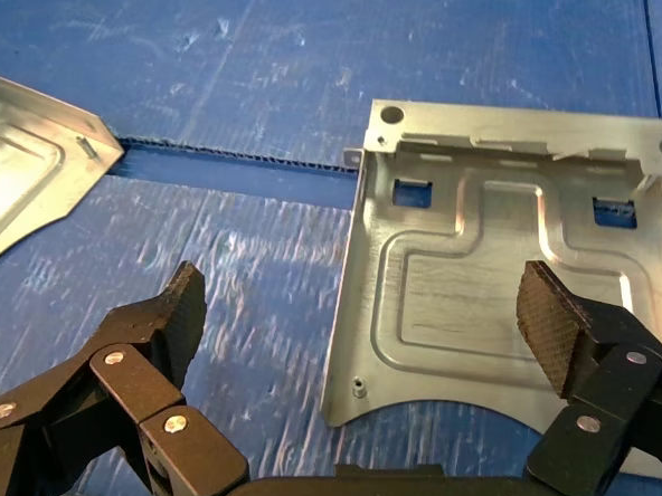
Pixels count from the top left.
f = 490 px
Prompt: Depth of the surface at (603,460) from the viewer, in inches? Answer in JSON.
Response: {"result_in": 2.8}

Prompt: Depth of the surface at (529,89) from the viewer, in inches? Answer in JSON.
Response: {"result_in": 8.1}

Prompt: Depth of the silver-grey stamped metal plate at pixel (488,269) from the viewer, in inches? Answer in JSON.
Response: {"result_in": 6.5}

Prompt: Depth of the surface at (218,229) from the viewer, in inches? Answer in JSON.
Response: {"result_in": 7.2}

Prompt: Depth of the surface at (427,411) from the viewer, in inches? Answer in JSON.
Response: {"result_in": 5.8}

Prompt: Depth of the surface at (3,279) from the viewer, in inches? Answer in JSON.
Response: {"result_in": 7.0}

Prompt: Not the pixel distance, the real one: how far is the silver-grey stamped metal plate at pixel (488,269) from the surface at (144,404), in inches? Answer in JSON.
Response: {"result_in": 4.7}

